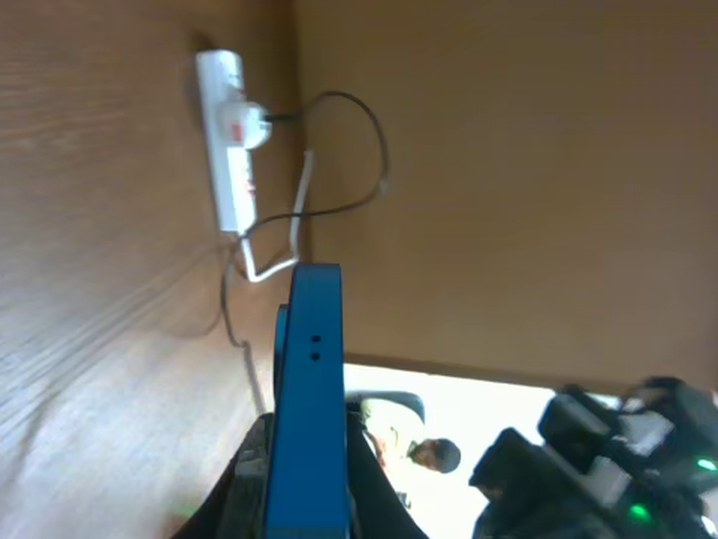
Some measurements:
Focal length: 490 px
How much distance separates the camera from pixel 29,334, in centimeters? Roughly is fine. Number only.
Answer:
30
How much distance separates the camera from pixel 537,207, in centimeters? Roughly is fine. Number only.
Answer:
88
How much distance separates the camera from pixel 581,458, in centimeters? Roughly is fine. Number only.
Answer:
32
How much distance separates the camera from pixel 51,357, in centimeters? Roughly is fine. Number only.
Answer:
32
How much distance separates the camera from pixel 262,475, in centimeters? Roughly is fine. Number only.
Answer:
7
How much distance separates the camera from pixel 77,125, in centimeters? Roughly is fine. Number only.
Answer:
34
